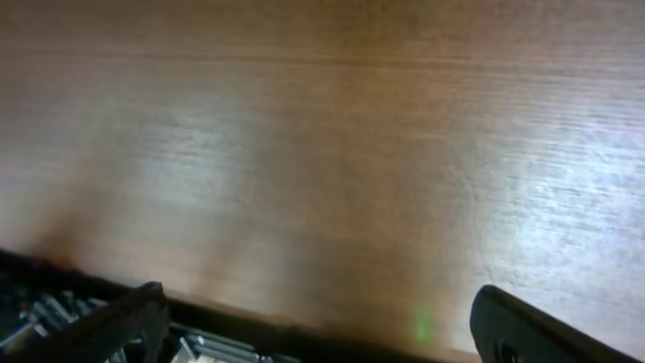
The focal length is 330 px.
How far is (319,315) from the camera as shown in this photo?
0.914 feet

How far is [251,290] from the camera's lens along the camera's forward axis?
0.950 ft

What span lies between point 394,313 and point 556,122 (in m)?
0.171

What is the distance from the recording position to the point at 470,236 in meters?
0.181

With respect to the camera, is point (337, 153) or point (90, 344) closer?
point (90, 344)

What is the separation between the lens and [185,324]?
1.208 ft

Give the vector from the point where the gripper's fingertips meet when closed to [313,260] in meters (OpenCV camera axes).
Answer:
(-0.004, 0.023, 0.142)

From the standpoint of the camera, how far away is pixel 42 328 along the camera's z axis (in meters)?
0.386

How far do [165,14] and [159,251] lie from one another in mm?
216

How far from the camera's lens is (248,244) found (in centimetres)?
24.9

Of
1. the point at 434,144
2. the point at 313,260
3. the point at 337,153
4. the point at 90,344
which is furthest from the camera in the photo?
the point at 313,260

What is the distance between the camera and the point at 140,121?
0.208m

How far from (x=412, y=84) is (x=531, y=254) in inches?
4.54

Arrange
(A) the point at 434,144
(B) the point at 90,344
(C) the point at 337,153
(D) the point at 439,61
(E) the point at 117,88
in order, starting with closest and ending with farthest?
(B) the point at 90,344
(D) the point at 439,61
(A) the point at 434,144
(C) the point at 337,153
(E) the point at 117,88

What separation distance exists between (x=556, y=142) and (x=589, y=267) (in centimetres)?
8.0

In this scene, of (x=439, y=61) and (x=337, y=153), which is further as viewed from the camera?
(x=337, y=153)

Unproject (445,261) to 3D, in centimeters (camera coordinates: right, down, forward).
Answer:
(7.7, 4.9, 19.8)

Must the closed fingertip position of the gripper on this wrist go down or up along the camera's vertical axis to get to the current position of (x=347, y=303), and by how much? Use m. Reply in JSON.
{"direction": "down", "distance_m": 0.061}

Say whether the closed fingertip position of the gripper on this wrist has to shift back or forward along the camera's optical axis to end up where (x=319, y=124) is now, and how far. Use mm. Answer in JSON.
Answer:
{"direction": "forward", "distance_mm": 74}

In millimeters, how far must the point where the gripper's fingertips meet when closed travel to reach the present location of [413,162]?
95

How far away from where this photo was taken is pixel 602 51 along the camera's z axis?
115 millimetres

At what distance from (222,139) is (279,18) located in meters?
0.081

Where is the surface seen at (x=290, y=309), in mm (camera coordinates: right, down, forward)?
(-25, 113, 288)

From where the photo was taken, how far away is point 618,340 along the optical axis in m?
0.193

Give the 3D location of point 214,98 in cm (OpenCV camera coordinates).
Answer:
(-5.8, -4.5, 17.9)

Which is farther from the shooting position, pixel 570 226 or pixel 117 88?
pixel 117 88
